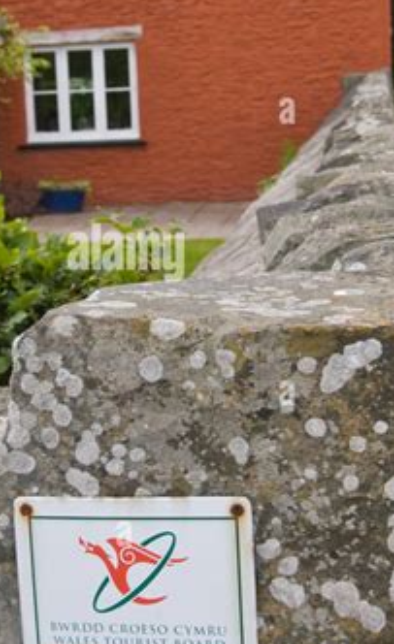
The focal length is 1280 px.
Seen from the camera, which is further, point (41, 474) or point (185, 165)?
point (185, 165)

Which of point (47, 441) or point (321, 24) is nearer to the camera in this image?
point (47, 441)

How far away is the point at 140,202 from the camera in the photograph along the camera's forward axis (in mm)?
19848

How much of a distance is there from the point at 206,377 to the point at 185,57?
17710 millimetres

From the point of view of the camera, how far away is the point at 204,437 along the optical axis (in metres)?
2.05

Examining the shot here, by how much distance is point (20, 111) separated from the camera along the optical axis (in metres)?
19.9

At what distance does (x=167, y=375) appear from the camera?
2.04m

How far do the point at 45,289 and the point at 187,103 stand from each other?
52.4 ft

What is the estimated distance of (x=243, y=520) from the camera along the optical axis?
2047 mm

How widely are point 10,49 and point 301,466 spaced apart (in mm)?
15134

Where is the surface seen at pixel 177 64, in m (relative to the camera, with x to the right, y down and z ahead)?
(-0.30, -3.89, 19.30)

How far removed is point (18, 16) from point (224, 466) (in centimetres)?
1837

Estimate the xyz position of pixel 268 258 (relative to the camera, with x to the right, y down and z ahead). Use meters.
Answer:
(0.20, -0.18, 3.59)

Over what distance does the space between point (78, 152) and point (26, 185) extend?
0.99 m

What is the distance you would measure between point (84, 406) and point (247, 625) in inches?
17.5

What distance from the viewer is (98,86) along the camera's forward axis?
1964 centimetres

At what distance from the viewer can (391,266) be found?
259 cm

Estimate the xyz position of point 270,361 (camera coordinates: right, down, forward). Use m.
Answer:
(0.12, 0.06, 2.01)

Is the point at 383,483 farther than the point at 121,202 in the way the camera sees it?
No

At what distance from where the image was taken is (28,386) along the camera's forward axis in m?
2.11

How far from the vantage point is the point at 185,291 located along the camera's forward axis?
231cm
